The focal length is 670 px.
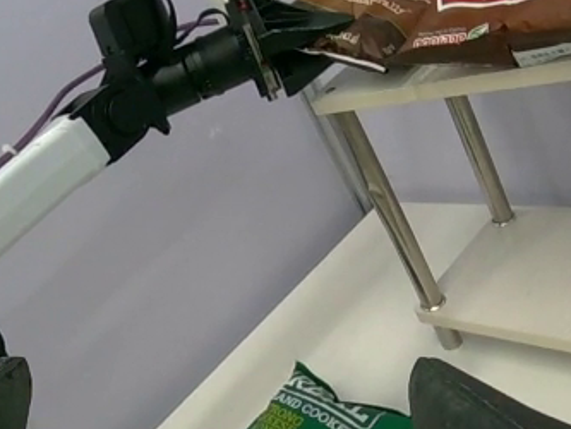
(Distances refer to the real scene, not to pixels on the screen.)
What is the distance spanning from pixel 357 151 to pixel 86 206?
42.0 cm

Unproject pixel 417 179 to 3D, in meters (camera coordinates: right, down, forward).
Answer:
(0.213, -0.055, 1.133)

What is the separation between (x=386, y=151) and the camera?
1148mm

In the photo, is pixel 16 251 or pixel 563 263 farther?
pixel 16 251

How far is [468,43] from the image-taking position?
1.648ft

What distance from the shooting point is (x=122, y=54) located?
614 mm

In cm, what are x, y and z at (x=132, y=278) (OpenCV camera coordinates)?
(-22.6, 9.5, 97.5)

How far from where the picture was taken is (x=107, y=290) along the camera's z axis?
37.38 inches

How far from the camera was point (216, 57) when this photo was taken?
2.100ft

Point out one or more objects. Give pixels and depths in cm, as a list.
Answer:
- shelf leg (398, 229): 74.1 cm

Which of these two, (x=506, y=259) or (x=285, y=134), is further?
(x=285, y=134)

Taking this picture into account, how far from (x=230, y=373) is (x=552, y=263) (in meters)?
0.476

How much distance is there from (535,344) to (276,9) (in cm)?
41.3

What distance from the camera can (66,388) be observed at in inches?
35.99

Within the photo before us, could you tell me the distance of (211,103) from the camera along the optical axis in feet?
3.436

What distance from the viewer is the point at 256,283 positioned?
1.115 m

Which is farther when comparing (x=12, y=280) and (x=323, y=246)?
(x=323, y=246)

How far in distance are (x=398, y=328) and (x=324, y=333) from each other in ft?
0.380
